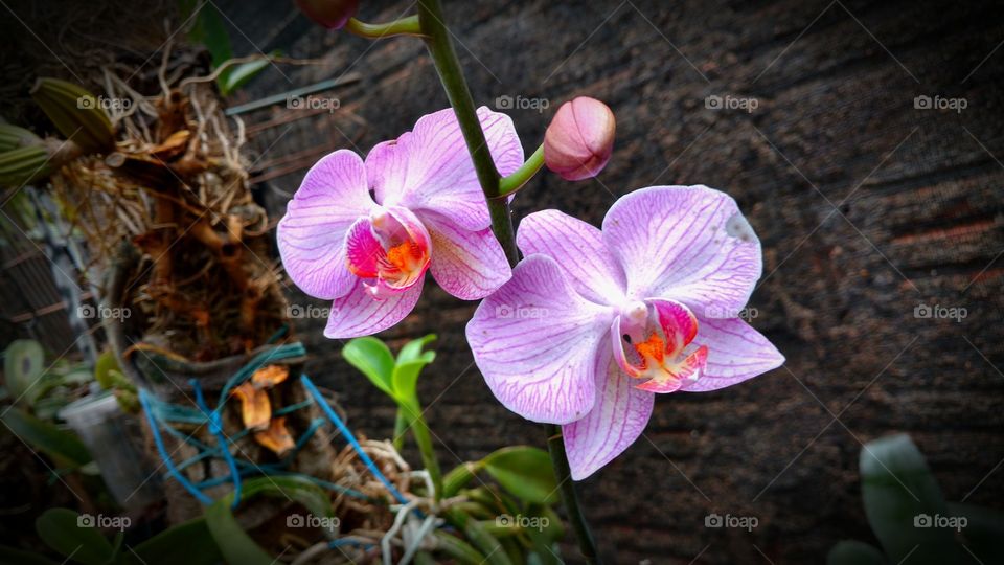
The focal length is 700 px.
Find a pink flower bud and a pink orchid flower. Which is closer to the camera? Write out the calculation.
Pink flower bud: at (579, 139), depth ≈ 18.0 cm
Pink orchid flower: at (623, 315), depth ≈ 20.6 cm
Depths: 18.0 < 20.6
Closer to the camera: pink flower bud
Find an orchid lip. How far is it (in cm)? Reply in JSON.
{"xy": [658, 345], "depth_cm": 19.9}
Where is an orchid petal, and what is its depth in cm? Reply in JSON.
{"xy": [540, 343], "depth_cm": 20.8}
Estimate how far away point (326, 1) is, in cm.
15.8
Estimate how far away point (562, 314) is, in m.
0.211
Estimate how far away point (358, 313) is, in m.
0.212
